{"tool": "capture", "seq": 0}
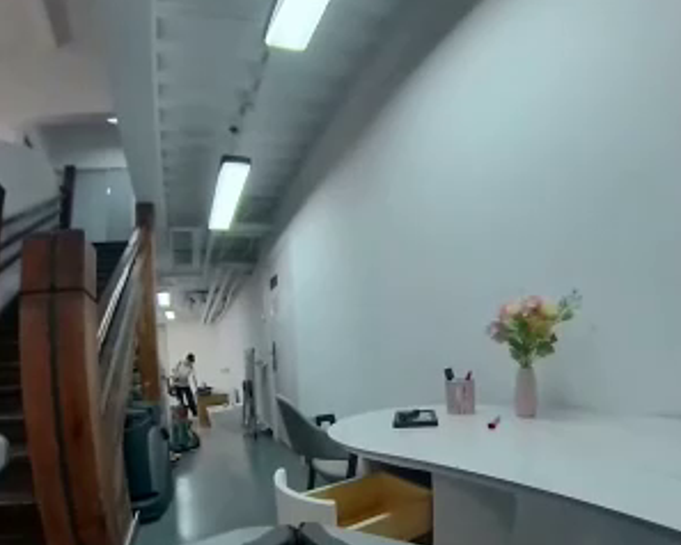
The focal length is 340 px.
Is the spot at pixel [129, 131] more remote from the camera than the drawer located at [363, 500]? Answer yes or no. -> Yes.
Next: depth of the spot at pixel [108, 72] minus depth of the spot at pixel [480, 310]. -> 0.9 feet.
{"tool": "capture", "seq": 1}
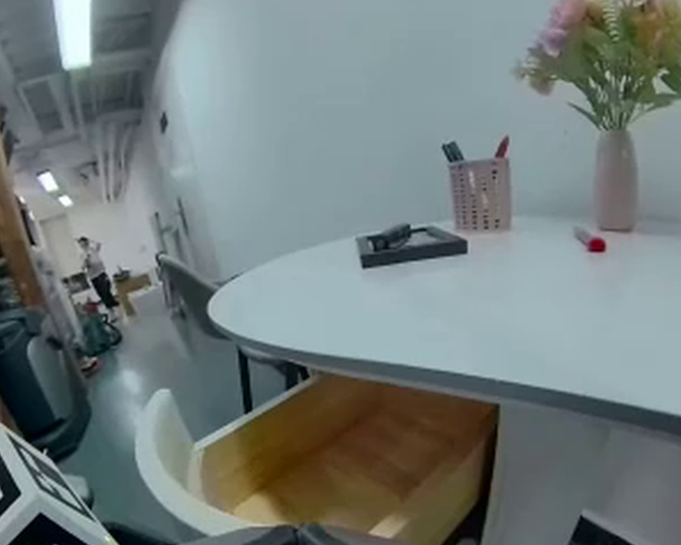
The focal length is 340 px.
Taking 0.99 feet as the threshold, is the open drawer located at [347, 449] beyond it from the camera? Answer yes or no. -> Yes.
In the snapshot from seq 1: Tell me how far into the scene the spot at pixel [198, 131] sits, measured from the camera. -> 7.1 feet.
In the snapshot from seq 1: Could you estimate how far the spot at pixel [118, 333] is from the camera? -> 10.3 feet.
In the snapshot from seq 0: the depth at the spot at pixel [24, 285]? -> 2.1 feet.
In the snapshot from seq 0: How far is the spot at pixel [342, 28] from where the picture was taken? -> 6.0 feet.
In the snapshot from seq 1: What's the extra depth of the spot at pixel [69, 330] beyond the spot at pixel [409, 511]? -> 6.7 feet.
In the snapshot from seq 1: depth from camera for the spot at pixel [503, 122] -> 2.2 feet.
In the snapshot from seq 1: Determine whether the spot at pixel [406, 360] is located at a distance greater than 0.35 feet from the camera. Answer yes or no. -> Yes.
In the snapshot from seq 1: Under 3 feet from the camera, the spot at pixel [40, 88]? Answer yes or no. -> No.
